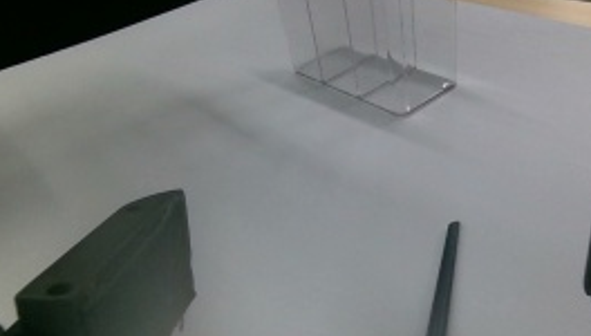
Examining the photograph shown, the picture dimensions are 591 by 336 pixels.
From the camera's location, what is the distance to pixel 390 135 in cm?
30.3

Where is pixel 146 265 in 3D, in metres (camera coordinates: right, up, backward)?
(-0.023, -0.015, -0.079)

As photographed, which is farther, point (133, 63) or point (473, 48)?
point (133, 63)

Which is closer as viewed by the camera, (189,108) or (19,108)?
(189,108)

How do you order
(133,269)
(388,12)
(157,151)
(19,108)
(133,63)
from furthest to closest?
1. (133,63)
2. (19,108)
3. (157,151)
4. (388,12)
5. (133,269)

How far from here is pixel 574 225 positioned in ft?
0.70

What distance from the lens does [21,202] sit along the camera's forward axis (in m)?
0.33

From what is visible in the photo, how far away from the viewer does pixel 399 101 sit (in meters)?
0.31

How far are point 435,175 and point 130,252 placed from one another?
21.3cm

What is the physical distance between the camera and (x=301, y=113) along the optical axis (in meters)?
0.35

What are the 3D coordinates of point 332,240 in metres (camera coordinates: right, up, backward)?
(0.019, -0.036, -0.240)

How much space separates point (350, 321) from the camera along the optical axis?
0.655 feet

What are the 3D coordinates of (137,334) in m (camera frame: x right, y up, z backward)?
(-0.024, -0.025, -0.075)

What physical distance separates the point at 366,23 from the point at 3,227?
251mm

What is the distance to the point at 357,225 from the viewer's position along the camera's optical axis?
0.802ft

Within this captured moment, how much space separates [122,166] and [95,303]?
0.29 meters

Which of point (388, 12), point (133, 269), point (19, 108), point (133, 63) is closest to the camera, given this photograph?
point (133, 269)

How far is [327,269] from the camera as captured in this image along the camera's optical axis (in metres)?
0.23

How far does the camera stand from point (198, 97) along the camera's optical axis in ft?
1.32

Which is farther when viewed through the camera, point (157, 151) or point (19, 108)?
point (19, 108)

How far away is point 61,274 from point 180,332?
0.517ft

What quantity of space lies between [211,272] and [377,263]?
8.1 cm

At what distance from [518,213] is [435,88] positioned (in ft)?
0.41
